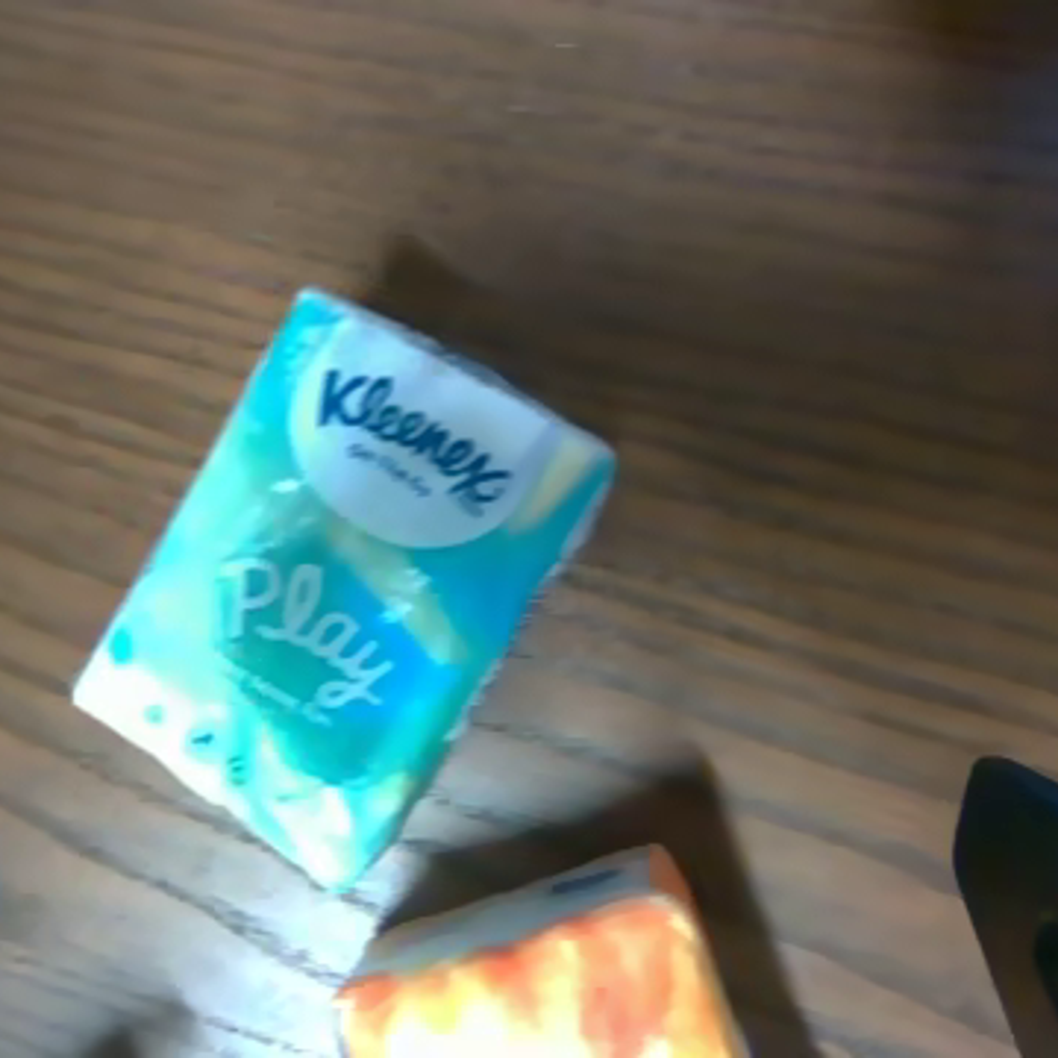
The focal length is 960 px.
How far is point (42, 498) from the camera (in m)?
0.174
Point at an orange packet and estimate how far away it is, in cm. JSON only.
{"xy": [553, 956], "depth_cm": 12.8}
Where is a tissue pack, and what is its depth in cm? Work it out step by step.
Position in the image: (351, 615)
Opposite edges: (208, 801), (471, 366)
Span in the image = √((471 − 208)² + (801 − 366)²) = 508 px
Physical span ≈ 7.3 cm
Depth = focal length × physical span / span in the image = 960 × 7.3 / 508 = 13.8 cm
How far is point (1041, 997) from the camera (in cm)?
8.2
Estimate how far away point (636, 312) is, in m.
0.155
